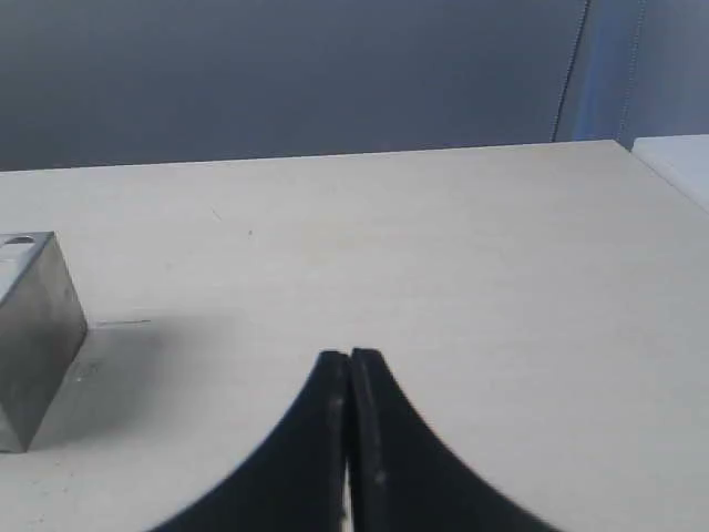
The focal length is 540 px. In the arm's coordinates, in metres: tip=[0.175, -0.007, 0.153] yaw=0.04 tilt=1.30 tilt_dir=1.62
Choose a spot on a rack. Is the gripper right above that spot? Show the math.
Rack: pixel (33, 333)
Where the gripper would land: below the picture
Offset right in the picture ≈ -0.199 m
Offset up in the picture ≈ 0.164 m
Picture right, in the arm's axes = (cos(yaw), sin(yaw)) = (cos(0.04), sin(0.04)) = (0.999, 0.040)
Picture up, in the arm's axes = (-sin(yaw), cos(yaw)) = (-0.040, 0.999)
Move = offset right * picture right + offset up * picture up = -0.199 * (0.999, 0.040) + 0.164 * (-0.040, 0.999) = (-0.205, 0.156) m
Goal = tip + move = (0.175, -0.007) + (-0.205, 0.156) = (-0.030, 0.149) m
Length of the move = sqrt((-0.205)^2 + 0.156^2) = 0.258 m
Lined up (within 0.02 m)? 0.258 >= 0.02, so no
